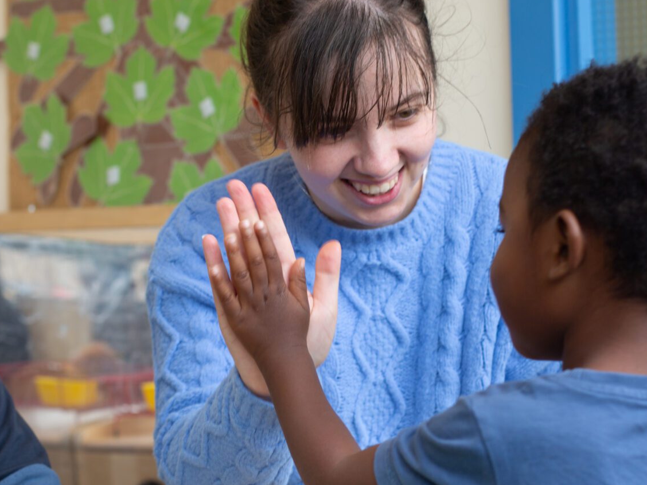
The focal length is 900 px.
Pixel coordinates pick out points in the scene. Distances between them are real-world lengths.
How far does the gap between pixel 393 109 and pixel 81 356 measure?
149 centimetres

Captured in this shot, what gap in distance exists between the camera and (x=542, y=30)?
174 cm

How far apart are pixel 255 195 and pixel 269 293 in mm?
99

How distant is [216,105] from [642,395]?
1.68 metres

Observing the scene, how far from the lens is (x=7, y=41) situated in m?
2.38

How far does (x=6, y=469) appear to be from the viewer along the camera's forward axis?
109 cm

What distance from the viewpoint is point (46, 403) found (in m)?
2.12

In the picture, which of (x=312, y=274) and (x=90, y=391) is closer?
(x=312, y=274)

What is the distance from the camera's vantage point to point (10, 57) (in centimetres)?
237

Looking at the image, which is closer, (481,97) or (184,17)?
(481,97)

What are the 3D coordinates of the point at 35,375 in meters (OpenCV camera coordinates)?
(-0.69, 0.32, 2.15)

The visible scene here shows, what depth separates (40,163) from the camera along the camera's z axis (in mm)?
2331

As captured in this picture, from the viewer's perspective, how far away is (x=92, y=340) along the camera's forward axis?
2.23 metres

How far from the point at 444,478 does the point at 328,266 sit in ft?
0.85

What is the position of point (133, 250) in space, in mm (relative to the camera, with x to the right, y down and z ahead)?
(-466, 21, 2211)

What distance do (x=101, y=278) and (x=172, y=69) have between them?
54cm

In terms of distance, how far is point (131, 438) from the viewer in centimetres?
206

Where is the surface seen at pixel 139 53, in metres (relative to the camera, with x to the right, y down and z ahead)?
(-0.46, -0.47, 2.27)

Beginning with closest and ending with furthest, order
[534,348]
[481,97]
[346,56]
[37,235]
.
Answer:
[534,348] → [346,56] → [481,97] → [37,235]

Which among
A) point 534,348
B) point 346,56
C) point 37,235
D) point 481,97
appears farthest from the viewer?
point 37,235

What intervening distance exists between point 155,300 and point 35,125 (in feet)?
4.73

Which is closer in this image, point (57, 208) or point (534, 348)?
point (534, 348)

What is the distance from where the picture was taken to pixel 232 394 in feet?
2.68
